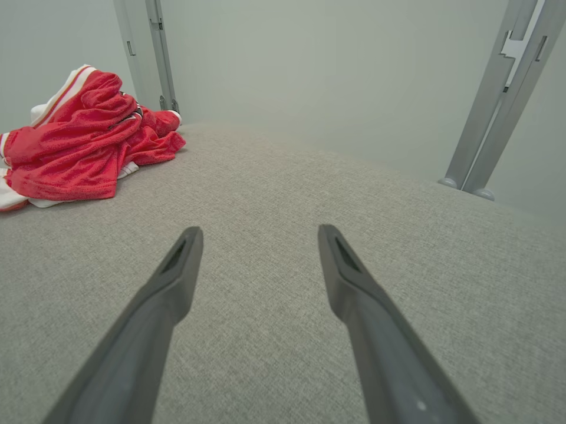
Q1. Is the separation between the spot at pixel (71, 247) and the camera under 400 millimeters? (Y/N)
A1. Y

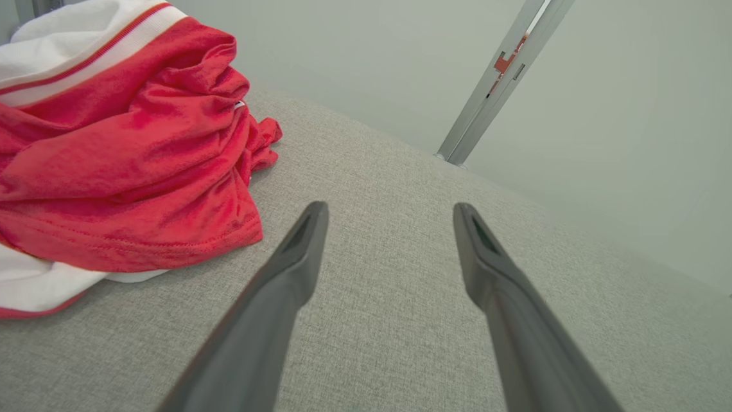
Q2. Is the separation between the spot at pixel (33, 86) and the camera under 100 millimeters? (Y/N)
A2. N

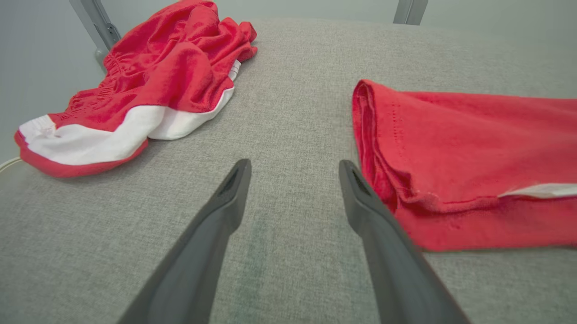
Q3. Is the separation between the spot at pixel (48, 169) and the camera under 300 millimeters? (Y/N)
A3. Y

